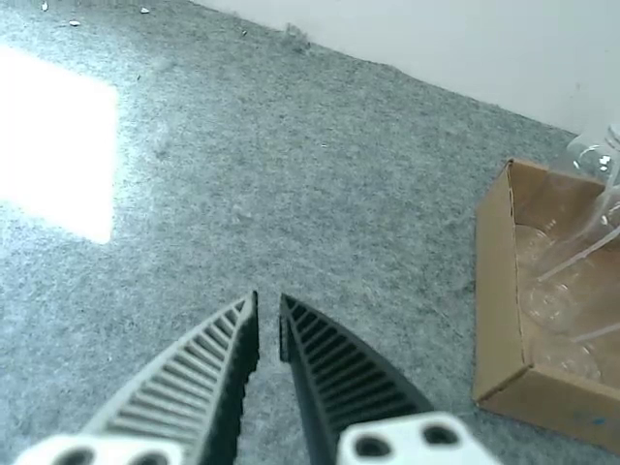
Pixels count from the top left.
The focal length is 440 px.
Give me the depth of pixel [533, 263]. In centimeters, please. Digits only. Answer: 33.9
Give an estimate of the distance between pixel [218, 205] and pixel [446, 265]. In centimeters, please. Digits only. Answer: 18.2
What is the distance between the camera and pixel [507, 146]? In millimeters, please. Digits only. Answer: 444
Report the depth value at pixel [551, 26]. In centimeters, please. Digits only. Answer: 42.0
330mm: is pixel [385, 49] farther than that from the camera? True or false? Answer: True.
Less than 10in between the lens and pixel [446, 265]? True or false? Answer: False.
